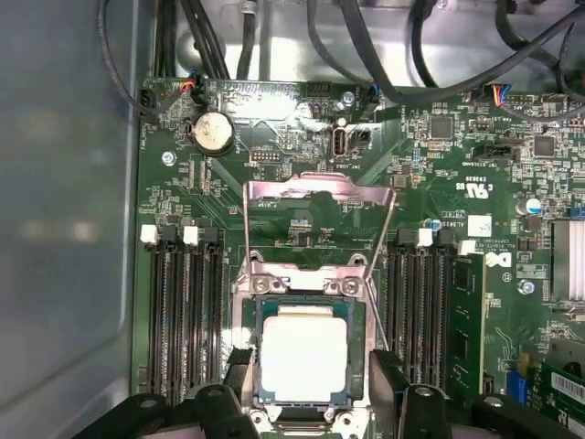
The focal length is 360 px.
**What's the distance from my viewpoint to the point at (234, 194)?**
about 194 mm

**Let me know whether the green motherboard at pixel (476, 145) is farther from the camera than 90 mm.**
yes

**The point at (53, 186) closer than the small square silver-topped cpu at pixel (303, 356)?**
yes

